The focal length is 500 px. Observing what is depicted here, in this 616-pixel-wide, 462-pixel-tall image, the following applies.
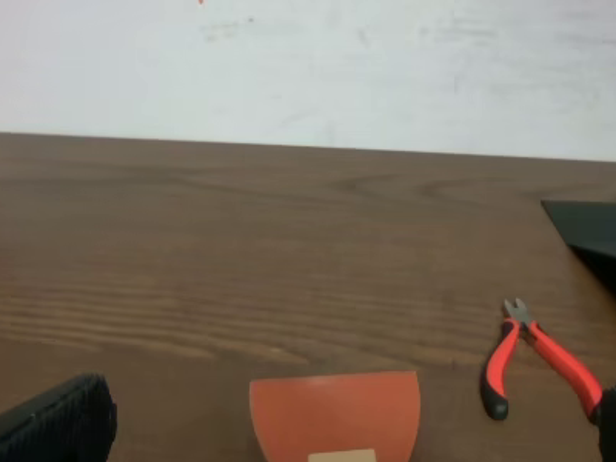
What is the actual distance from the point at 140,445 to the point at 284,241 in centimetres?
20.9

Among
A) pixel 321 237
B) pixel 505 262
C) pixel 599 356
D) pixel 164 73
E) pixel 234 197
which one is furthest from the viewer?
pixel 164 73

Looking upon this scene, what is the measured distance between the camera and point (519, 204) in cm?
48.8

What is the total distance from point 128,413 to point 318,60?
1.345 ft

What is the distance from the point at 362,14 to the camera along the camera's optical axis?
0.526 m

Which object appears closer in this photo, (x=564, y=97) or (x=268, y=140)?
(x=564, y=97)

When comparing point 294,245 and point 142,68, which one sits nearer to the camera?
point 294,245

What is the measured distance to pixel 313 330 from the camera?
35.0cm

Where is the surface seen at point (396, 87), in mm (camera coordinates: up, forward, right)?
(163, 559, 101)

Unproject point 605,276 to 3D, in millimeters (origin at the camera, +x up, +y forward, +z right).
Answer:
(-37, 384, 243)

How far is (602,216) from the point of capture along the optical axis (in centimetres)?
45.9

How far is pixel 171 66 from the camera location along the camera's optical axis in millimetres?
593

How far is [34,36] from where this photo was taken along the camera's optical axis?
1.981ft

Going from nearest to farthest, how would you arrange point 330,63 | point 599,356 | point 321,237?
point 599,356, point 321,237, point 330,63

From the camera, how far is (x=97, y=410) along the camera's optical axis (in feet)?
0.313

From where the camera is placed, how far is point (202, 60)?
0.583m

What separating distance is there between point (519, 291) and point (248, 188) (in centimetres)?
28.9

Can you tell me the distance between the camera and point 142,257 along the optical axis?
43.1cm

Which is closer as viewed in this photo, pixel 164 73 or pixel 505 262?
pixel 505 262

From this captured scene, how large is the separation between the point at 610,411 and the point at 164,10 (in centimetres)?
58.8

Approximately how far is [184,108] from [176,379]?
1.274 feet

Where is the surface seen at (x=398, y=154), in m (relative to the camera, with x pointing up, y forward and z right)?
(0.091, 0.593, 0.109)

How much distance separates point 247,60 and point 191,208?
19.1cm
